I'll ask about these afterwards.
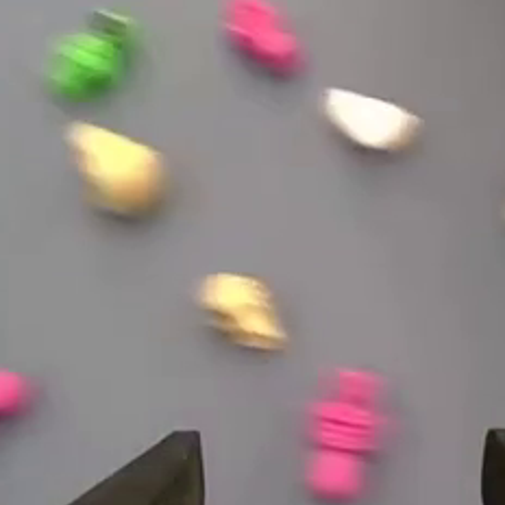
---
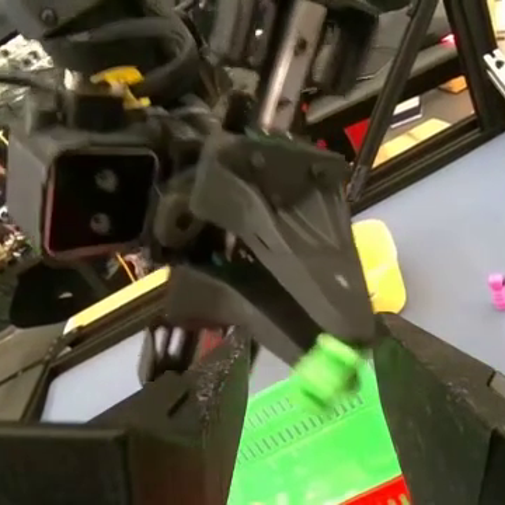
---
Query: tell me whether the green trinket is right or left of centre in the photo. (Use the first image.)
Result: left
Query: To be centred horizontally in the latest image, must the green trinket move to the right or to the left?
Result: left
